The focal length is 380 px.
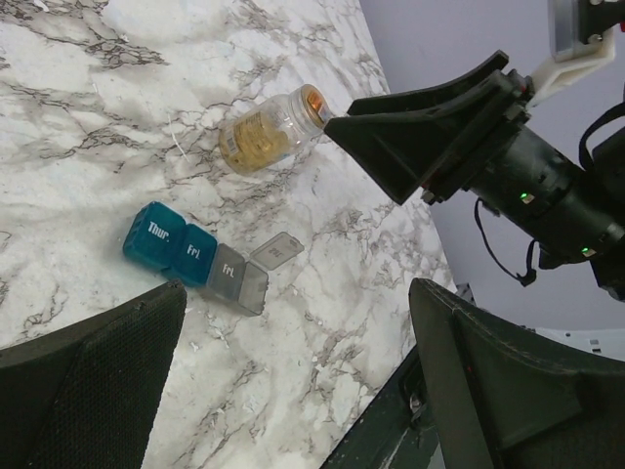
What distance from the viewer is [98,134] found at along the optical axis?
0.255 meters

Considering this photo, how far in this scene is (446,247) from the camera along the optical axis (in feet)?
2.680

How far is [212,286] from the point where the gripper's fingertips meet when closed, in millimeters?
138

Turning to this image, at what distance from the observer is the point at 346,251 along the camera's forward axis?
0.472 meters

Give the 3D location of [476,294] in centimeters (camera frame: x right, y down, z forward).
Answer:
(33.9, 11.6, 80.9)

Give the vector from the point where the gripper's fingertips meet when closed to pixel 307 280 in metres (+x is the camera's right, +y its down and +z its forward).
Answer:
(-0.002, 0.024, 0.246)

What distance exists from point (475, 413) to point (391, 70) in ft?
2.697

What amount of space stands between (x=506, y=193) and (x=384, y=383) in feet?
0.957

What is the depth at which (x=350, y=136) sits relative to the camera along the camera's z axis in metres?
0.274

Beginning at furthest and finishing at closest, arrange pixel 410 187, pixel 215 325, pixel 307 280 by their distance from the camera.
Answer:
pixel 307 280, pixel 215 325, pixel 410 187

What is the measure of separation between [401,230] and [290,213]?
28.7cm

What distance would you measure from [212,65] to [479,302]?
2.285 ft

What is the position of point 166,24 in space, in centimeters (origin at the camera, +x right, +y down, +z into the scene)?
(-13.1, -18.7, 33.1)

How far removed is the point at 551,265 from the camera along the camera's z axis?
287 mm

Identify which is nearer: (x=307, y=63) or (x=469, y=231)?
(x=307, y=63)

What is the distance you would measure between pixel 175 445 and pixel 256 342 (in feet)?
0.319

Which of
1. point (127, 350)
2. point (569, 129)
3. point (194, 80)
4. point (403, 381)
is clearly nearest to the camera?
point (127, 350)

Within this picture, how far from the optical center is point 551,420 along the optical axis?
0.207 feet

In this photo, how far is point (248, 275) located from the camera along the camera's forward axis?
30.0cm

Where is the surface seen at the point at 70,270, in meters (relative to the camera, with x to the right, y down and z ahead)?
(-0.142, 0.018, 0.219)

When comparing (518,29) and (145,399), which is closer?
(145,399)

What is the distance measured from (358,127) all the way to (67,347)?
22.8 cm

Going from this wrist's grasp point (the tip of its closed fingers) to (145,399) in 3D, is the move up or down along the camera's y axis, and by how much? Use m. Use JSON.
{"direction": "down", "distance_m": 0.029}

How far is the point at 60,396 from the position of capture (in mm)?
75

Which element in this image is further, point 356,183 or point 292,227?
point 356,183

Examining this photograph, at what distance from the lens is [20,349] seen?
0.081 m

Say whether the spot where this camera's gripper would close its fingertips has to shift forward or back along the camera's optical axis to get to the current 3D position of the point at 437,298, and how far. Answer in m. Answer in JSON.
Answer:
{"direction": "back", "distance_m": 0.030}
